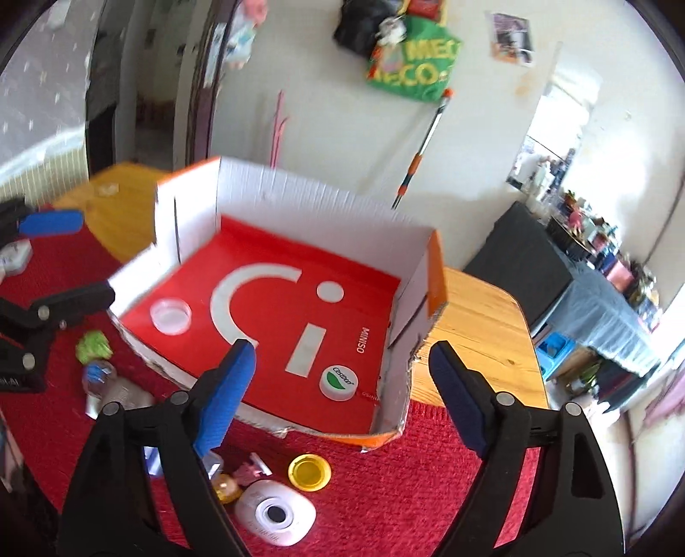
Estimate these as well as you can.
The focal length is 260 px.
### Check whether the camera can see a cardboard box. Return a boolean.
True

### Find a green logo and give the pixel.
column 337, row 382

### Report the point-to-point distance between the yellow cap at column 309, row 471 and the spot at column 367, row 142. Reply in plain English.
Straight-line distance, the yellow cap at column 309, row 471 to the spot at column 367, row 142: 1290 mm.

